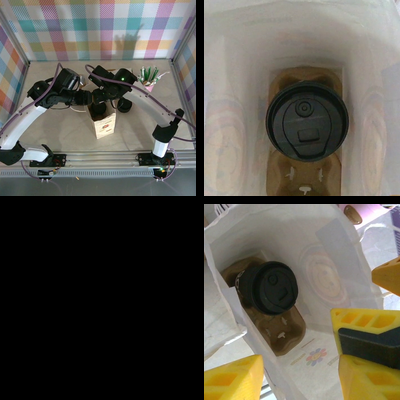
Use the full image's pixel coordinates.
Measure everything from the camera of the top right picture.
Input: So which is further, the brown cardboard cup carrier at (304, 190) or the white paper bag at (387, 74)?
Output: the brown cardboard cup carrier
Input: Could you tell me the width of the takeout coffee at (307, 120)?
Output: about 8.5 cm
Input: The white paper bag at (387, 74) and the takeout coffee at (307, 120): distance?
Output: about 10.4 cm
